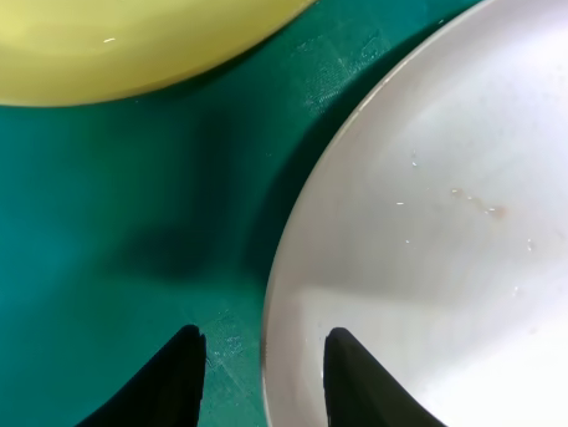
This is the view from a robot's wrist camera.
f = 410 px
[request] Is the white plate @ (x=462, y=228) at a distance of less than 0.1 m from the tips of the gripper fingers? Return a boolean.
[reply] True
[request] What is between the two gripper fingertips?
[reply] The rim of the white plate
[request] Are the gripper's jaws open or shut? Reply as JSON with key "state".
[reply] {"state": "open"}
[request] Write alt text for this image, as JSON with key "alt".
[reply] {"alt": "Black gripper fingers on either side of the rim of a white plate on a green surface, with part of a yellow dish at the top left"}
